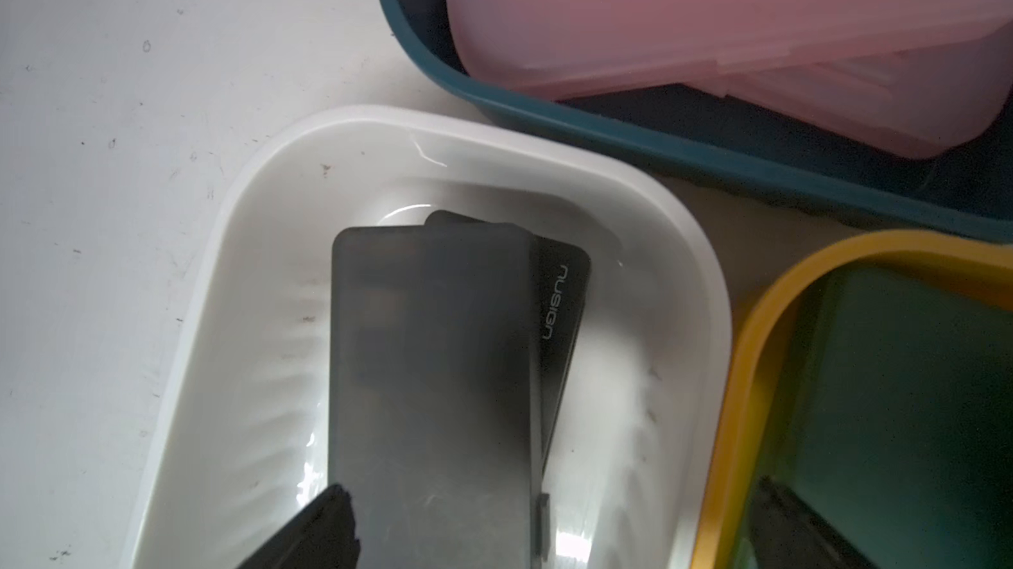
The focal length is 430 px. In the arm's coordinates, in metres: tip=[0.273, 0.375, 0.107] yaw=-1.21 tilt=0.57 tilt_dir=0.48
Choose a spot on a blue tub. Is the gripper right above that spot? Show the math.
Blue tub: pixel (800, 186)
Spot straight below the gripper: (568, 410)
Error right in the image: about 0.069 m
Error up in the image: about 0.073 m
Image right, in the arm's axes = (cos(yaw), sin(yaw)) = (cos(-1.21), sin(-1.21)) = (0.353, -0.936)
Image up, in the arm's axes = (-sin(yaw), cos(yaw)) = (0.936, 0.353)
Move = error right * image right + error up * image up = 0.069 * (0.353, -0.936) + 0.073 * (0.936, 0.353) = (0.093, -0.039) m
Target = tip + move = (0.273, 0.375) + (0.093, -0.039) = (0.366, 0.336) m
Distance to move = sqrt(0.093^2 + (-0.039)^2) = 0.101 m
Lined up (within 0.02 m)? 0.101 >= 0.02, so no
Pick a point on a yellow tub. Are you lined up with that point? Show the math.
Yellow tub: pixel (744, 346)
Spot straight below the gripper: (568, 410)
Error right in the image: about 0.052 m
Error up in the image: about 0.031 m
Image right, in the arm's axes = (cos(yaw), sin(yaw)) = (cos(-1.21), sin(-1.21)) = (0.353, -0.936)
Image up, in the arm's axes = (-sin(yaw), cos(yaw)) = (0.936, 0.353)
Move = error right * image right + error up * image up = 0.052 * (0.353, -0.936) + 0.031 * (0.936, 0.353) = (0.047, -0.038) m
Target = tip + move = (0.273, 0.375) + (0.047, -0.038) = (0.320, 0.337) m
Distance to move = sqrt(0.047^2 + (-0.038)^2) = 0.060 m
Lined up (within 0.02 m)? 0.060 >= 0.02, so no
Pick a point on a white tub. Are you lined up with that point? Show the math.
White tub: pixel (466, 131)
Spot straight below the gripper: (568, 410)
Error right in the image: about -0.030 m
Error up in the image: about 0.091 m
Image right, in the arm's axes = (cos(yaw), sin(yaw)) = (cos(-1.21), sin(-1.21)) = (0.353, -0.936)
Image up, in the arm's axes = (-sin(yaw), cos(yaw)) = (0.936, 0.353)
Move = error right * image right + error up * image up = -0.030 * (0.353, -0.936) + 0.091 * (0.936, 0.353) = (0.075, 0.060) m
Target = tip + move = (0.273, 0.375) + (0.075, 0.060) = (0.348, 0.435) m
Distance to move = sqrt(0.075^2 + 0.060^2) = 0.096 m
Lined up (within 0.02 m)? 0.096 >= 0.02, so no
